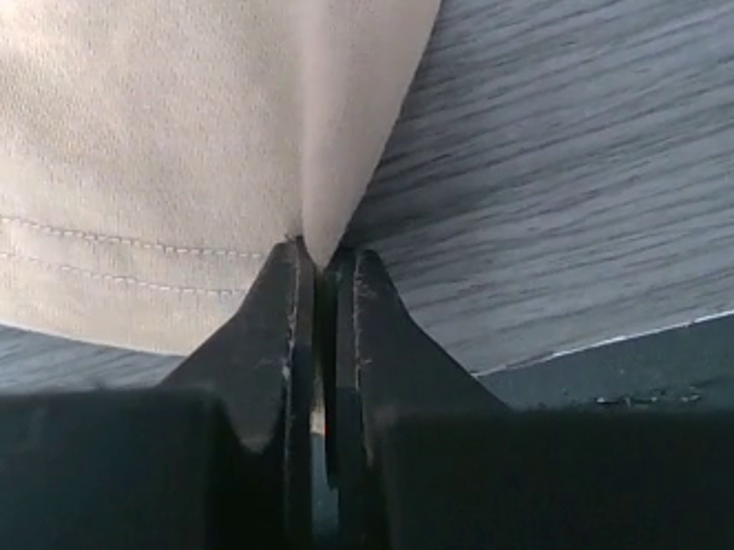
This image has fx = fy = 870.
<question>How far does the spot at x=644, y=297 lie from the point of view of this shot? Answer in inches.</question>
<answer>6 inches.</answer>
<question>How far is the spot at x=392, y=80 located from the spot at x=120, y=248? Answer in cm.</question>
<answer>6 centimeters.</answer>
